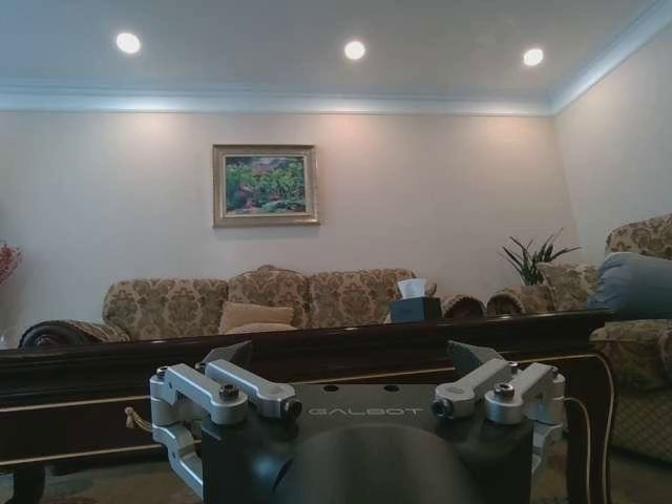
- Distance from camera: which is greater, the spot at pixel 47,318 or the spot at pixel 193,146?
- The spot at pixel 193,146
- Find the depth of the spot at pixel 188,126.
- 321 cm
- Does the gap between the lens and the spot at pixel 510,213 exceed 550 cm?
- No
